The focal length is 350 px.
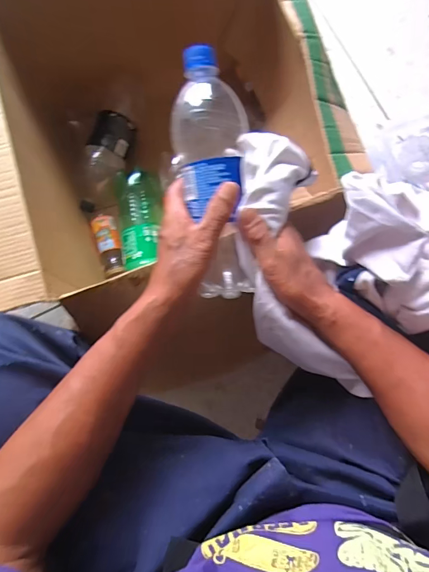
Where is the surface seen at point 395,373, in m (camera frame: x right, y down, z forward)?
(0.165, 0.080, 0.323)

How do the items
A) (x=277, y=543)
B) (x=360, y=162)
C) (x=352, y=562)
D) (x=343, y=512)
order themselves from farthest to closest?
(x=360, y=162)
(x=343, y=512)
(x=277, y=543)
(x=352, y=562)

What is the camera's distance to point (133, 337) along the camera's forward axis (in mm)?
322

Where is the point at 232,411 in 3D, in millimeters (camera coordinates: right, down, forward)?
(40, 278, 783)

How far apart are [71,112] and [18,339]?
2.337ft

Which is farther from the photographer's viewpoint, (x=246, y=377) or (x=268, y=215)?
(x=246, y=377)

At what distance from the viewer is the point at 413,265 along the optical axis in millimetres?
306

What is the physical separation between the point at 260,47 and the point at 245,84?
0.330 feet

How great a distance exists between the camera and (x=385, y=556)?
0.27 m

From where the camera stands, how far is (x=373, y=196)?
303mm

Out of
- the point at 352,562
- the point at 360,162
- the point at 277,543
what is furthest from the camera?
the point at 360,162

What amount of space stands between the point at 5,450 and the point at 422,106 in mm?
1122

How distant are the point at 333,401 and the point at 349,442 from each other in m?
0.05

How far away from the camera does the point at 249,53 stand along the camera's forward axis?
789 millimetres

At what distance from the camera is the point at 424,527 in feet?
1.03

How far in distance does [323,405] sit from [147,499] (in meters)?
0.23

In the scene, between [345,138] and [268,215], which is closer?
[268,215]

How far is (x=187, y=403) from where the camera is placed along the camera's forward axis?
778mm

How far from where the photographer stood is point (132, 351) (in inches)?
12.67

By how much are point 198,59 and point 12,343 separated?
0.34 meters

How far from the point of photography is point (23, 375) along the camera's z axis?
34.2 cm

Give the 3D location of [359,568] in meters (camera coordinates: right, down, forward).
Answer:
(0.103, 0.201, 0.253)

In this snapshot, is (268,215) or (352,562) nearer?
(352,562)
